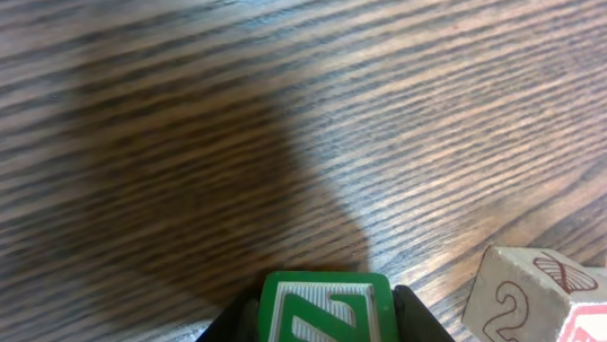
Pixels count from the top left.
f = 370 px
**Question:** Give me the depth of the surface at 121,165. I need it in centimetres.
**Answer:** 8.0

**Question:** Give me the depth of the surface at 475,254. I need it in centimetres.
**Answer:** 11.3

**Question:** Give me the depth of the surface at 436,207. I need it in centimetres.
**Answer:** 10.3

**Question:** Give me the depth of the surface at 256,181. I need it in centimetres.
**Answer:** 8.8

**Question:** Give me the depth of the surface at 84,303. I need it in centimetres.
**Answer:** 8.7

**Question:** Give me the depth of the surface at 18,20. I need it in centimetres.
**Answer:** 6.9

